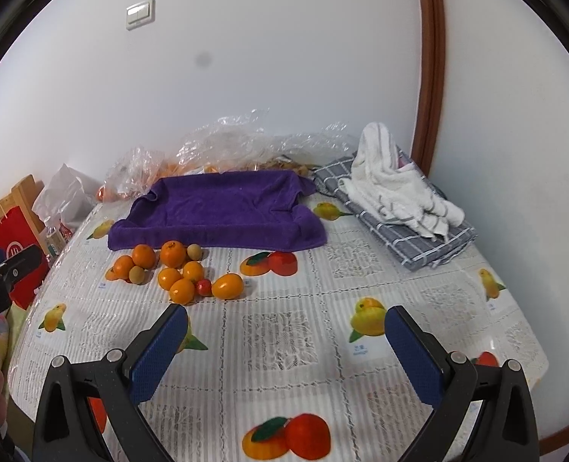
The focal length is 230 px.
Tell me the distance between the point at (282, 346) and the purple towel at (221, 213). Around 286 mm
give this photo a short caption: folded purple cloth and small fruits on a table
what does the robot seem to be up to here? it looks like it's folding or tidying cloths on a table.
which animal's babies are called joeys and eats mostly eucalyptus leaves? the koala
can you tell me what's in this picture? a table with a fruit-patterned cover holds a folded purple cloth, some small round fruits, clear plastic bags and a checkered cloth with a white one on top, with two black gripper fingers in front.
